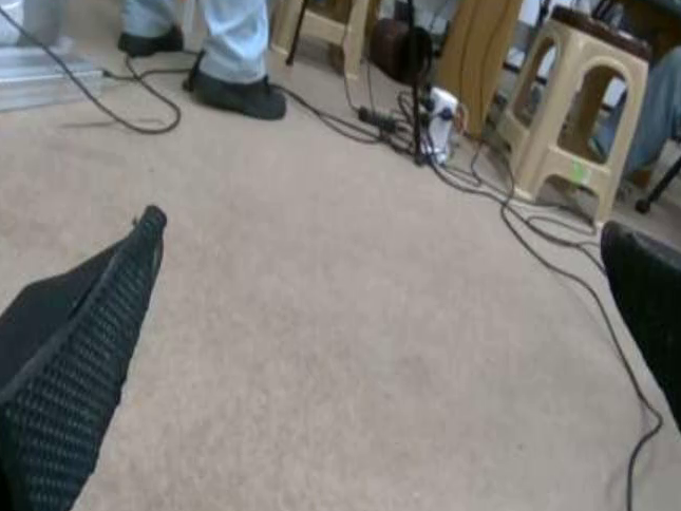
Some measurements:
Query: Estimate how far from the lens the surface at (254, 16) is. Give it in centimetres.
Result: about 127 centimeters
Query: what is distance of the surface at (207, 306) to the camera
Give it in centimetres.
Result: about 74 centimeters
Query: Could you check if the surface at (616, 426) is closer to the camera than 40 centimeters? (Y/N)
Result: N
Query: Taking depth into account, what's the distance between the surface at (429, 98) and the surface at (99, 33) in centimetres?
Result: about 98 centimeters
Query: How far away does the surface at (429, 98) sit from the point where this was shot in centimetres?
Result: about 160 centimeters
